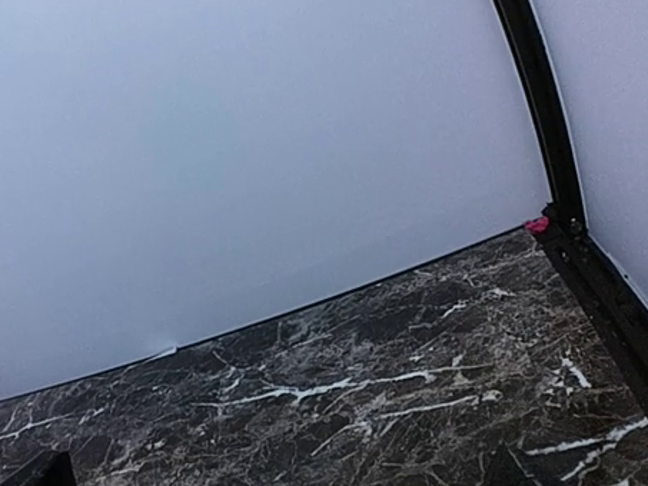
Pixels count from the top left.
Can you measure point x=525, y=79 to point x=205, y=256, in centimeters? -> Approximately 43.4cm.
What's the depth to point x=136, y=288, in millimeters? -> Maybe 632mm.
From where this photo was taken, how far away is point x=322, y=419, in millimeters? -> Estimated at 429mm.
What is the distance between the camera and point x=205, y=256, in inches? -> Approximately 23.8in.
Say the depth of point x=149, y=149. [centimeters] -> I'd say 54.0cm.
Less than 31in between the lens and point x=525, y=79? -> Yes.
